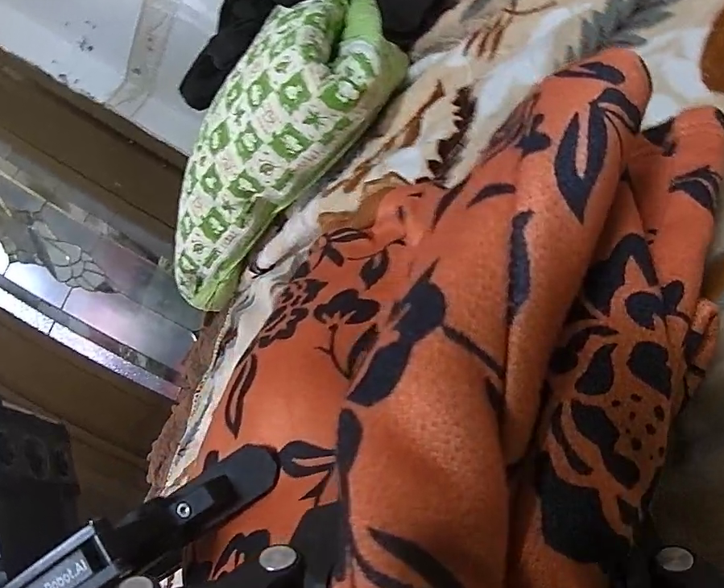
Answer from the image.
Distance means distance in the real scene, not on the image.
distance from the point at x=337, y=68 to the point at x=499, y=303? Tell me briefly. About 49.9 cm.
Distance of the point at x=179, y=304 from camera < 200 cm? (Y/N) Y
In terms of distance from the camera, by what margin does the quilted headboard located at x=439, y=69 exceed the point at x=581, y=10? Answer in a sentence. I'd need a view that shows the quilted headboard, and this one doesn't.
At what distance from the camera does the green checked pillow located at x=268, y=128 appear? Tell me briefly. Close to 54.9 cm.
